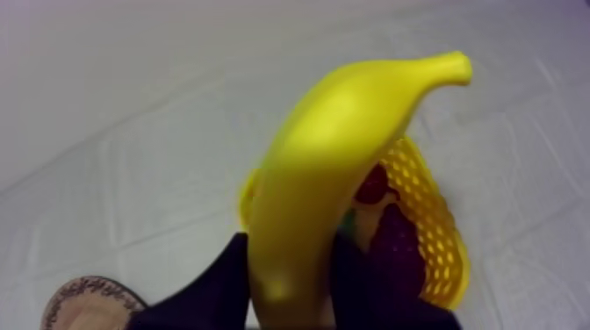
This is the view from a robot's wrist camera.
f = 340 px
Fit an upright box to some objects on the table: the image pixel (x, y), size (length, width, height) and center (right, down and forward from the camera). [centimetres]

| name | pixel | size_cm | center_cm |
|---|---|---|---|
| yellow plastic basket | [442, 249] | [17.0, 4.2, 9.7] | [13.0, 6.1, 33.0] |

